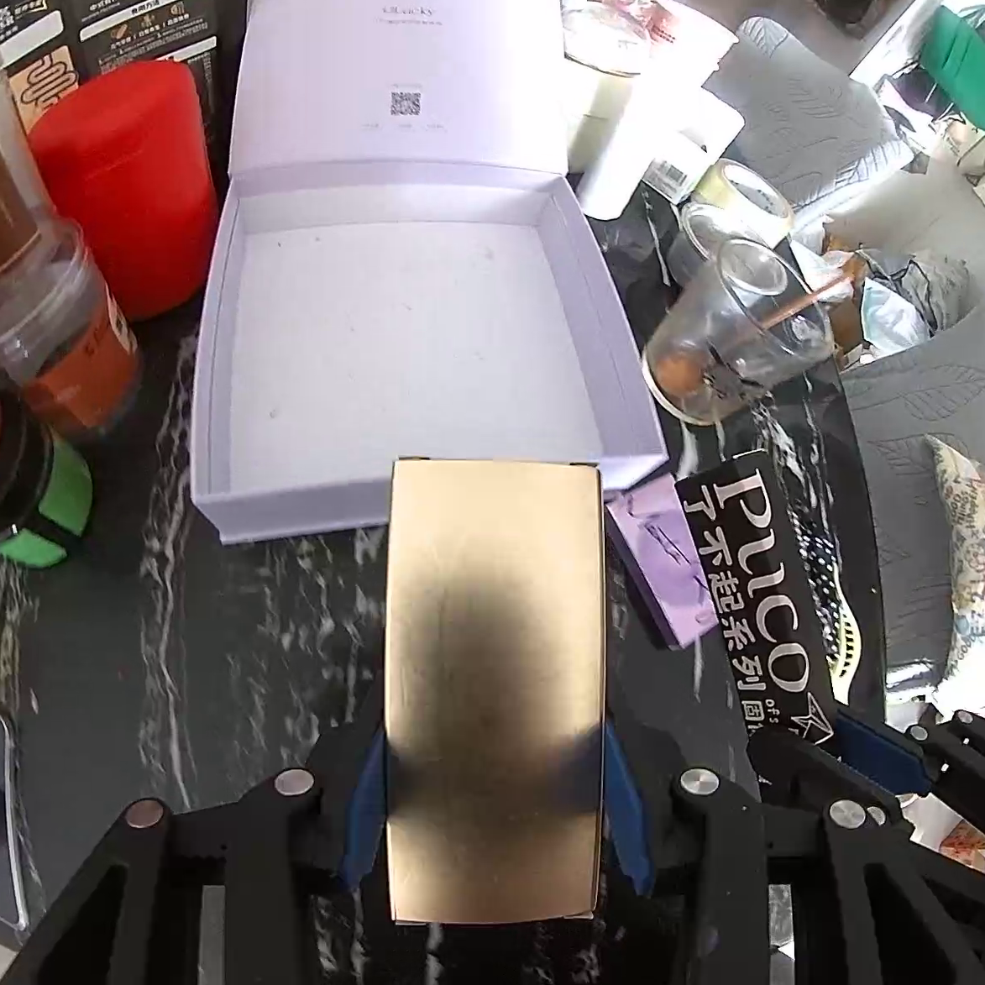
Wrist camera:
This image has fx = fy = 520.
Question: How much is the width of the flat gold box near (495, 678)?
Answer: 0.043 m, roughly.

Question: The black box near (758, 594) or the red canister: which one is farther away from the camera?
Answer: The farther one is the red canister.

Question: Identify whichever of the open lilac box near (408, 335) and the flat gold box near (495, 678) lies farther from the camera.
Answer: The open lilac box, it's more distant.

